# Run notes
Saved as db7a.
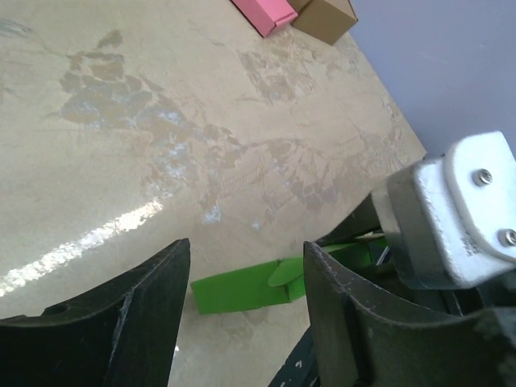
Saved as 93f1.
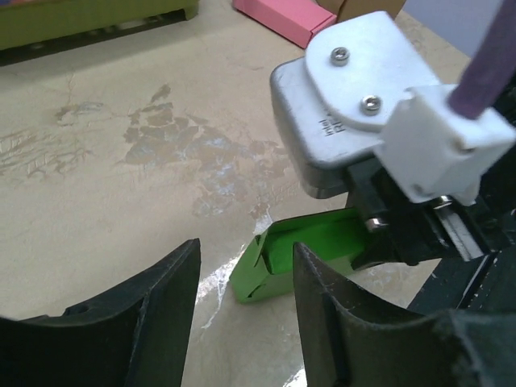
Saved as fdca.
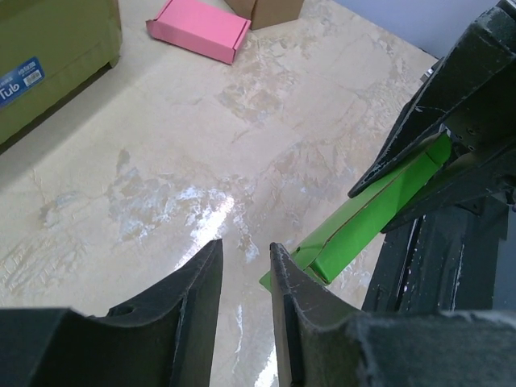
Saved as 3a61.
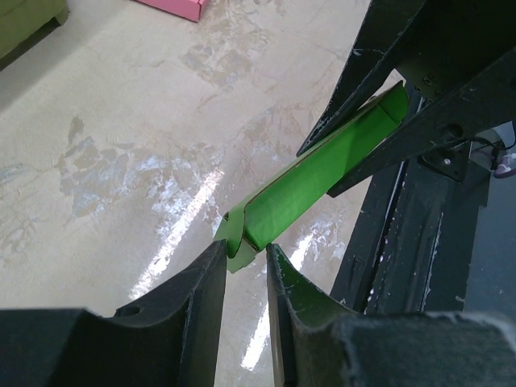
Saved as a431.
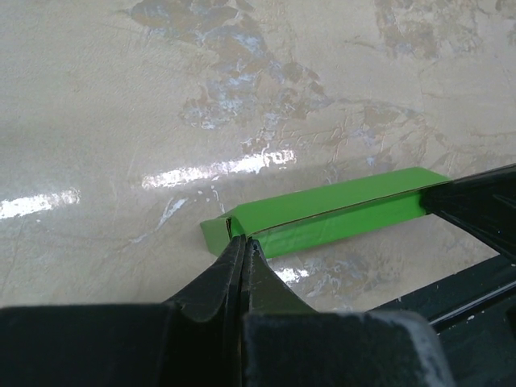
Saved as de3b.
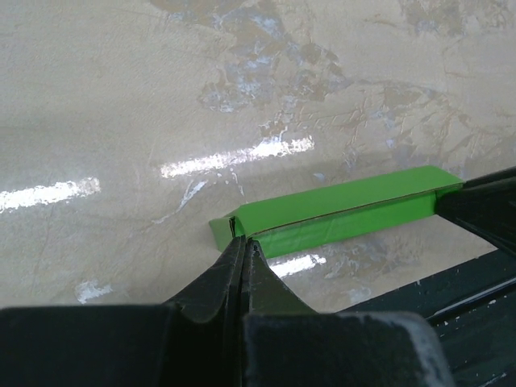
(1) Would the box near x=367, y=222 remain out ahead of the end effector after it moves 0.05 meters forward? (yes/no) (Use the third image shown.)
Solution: No.
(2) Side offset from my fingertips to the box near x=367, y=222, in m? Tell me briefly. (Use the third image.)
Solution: Best guess: 0.068 meters right.
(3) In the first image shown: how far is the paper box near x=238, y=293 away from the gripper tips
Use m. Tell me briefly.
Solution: Something like 0.056 meters.
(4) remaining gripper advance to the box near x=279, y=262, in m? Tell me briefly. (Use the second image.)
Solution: 0.010 meters forward.
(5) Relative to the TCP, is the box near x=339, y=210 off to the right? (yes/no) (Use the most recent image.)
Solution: Yes.
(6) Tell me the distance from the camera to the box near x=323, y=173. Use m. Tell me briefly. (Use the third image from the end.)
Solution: 0.170 meters, roughly.
